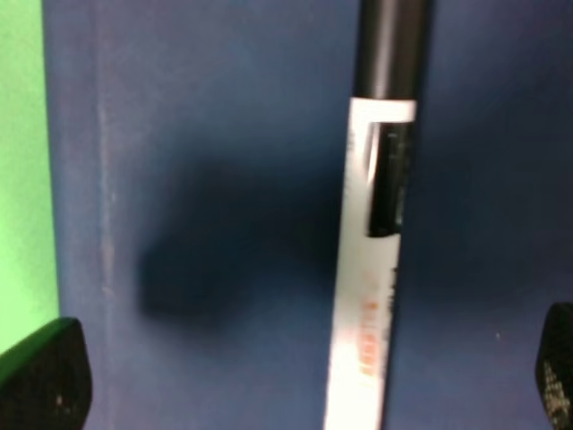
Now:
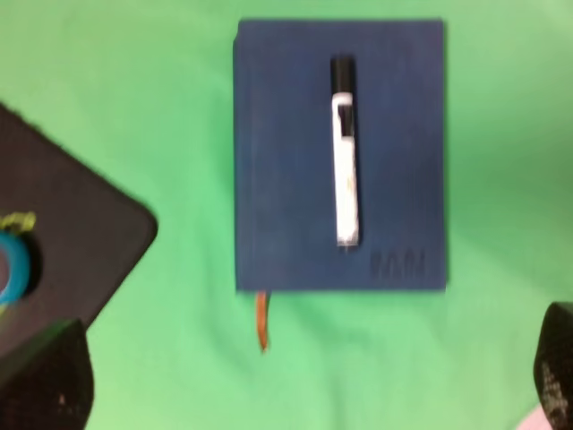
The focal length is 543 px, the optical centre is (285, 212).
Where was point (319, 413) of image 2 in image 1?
out of view
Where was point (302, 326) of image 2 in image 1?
out of view
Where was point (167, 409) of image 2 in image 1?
out of view
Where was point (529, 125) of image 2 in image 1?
out of view
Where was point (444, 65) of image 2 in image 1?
out of view
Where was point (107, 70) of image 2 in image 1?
out of view
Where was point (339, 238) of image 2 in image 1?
out of view
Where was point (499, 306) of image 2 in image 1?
out of view
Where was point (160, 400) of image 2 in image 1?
out of view
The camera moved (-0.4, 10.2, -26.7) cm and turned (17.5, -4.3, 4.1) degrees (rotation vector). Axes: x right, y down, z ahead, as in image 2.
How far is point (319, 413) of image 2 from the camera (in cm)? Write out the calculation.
Match in image 1: out of view, so can't triangulate
Depth by eye ≈ 41.7 cm
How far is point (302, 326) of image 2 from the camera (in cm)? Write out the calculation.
Match in image 1: out of view, so can't triangulate
Depth by eye ≈ 41.9 cm
